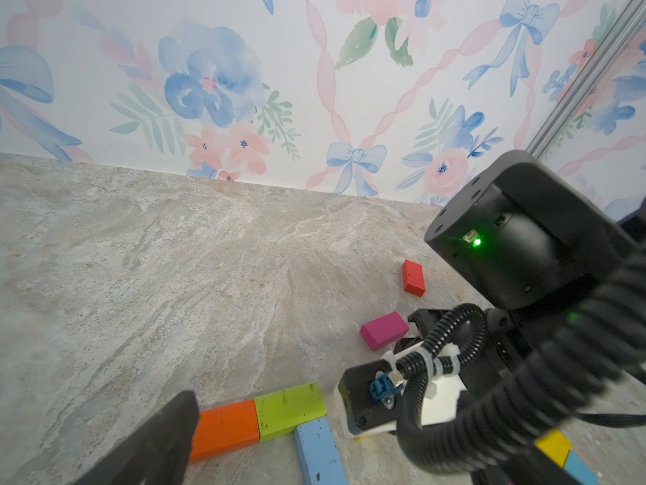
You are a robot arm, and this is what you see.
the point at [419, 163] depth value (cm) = 63.0
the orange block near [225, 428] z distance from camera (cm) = 20.6
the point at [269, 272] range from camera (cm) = 35.5
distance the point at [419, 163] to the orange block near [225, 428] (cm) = 60.2
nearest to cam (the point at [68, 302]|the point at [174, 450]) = point at [174, 450]
